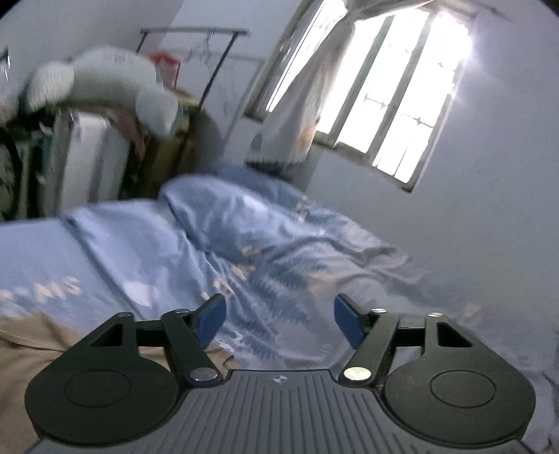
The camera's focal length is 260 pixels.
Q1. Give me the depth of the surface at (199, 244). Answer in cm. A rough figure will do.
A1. Approximately 81 cm

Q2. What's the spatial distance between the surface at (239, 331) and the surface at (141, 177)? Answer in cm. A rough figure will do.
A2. Approximately 98 cm

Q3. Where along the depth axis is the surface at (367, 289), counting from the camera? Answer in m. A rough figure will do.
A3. Approximately 0.73 m

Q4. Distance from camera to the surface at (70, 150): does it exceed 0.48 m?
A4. Yep

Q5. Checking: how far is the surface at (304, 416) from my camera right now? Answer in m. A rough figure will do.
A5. Approximately 0.04 m

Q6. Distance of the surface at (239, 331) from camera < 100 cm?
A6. Yep

